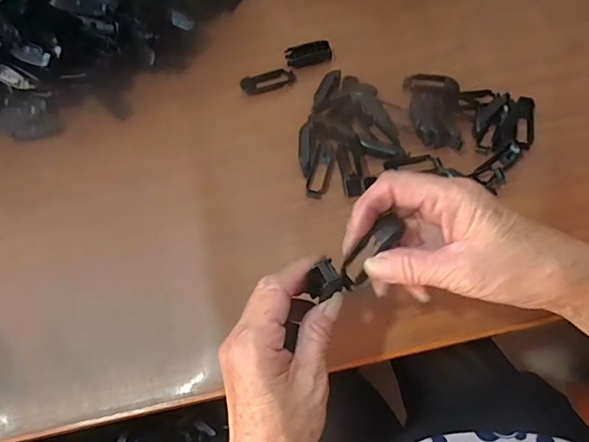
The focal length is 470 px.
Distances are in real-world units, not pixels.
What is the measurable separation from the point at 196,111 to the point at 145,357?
251mm

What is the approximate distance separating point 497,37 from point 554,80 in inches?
3.03

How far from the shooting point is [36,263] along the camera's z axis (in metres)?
0.431

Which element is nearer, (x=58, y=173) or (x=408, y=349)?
(x=408, y=349)

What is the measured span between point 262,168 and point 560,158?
0.942ft

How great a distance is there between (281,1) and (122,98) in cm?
21.9

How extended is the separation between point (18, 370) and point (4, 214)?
0.151 metres

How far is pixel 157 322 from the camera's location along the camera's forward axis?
40.9 centimetres

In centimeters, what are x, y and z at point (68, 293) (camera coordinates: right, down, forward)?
(-20.2, 6.5, 41.8)

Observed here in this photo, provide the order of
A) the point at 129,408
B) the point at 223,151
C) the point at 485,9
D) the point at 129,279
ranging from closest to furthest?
the point at 129,408 → the point at 129,279 → the point at 223,151 → the point at 485,9

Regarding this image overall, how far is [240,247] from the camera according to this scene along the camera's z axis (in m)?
0.423

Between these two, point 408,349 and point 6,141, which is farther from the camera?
point 6,141

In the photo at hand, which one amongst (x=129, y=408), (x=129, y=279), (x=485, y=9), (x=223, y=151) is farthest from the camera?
(x=485, y=9)

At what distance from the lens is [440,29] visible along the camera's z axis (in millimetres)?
513

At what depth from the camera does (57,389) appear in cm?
38.8

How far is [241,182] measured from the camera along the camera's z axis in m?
0.451

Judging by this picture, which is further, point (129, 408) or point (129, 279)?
point (129, 279)

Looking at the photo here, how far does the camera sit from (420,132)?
0.459 m

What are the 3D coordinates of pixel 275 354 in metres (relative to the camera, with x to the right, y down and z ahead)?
(-0.011, 0.075, 0.261)

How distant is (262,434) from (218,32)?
0.431 m

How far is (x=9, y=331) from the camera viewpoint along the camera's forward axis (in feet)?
1.341

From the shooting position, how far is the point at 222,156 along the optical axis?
1.530ft

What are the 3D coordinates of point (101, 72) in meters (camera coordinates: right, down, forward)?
(-0.197, -0.152, 0.478)
